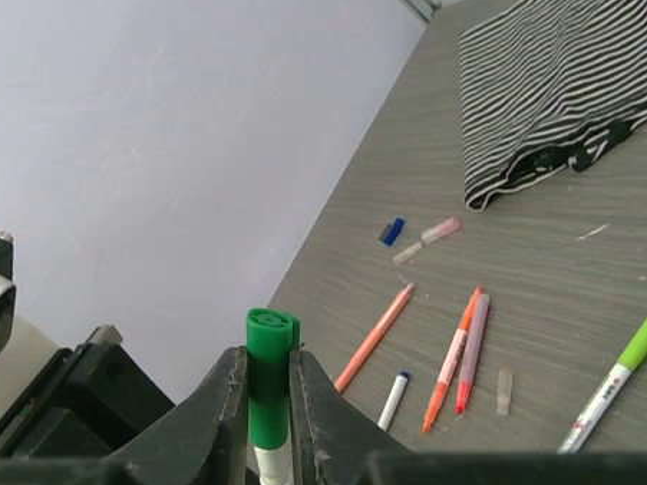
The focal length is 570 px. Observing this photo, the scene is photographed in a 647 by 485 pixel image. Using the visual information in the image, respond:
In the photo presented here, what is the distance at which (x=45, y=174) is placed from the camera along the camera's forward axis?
0.692 meters

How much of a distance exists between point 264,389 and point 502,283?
38.8 cm

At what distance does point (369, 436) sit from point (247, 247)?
0.757 m

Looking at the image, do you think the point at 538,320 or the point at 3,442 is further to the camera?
the point at 538,320

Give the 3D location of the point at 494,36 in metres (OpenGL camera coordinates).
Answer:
(0.194, 0.235, -0.684)

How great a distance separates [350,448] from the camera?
0.260ft

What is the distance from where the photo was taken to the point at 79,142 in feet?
2.322

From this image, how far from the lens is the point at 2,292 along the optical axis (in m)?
0.160

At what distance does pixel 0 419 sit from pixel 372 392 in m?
0.399

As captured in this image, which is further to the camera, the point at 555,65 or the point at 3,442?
the point at 555,65

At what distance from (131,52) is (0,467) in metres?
0.775

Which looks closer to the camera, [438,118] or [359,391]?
[359,391]

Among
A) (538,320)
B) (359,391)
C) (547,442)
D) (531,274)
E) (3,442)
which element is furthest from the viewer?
(359,391)

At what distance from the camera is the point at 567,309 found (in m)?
0.430

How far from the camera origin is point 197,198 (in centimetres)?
78.9

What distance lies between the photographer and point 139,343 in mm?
774

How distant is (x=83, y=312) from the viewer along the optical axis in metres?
0.732

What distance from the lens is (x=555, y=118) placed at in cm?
52.0

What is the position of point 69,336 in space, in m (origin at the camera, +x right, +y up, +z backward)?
(-0.343, -0.126, -0.726)

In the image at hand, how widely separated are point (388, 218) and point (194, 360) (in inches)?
14.29

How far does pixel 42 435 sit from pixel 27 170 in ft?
1.978

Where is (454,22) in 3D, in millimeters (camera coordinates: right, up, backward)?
(175, 296, -804)

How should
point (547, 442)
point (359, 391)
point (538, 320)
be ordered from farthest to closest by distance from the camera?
point (359, 391) > point (538, 320) > point (547, 442)
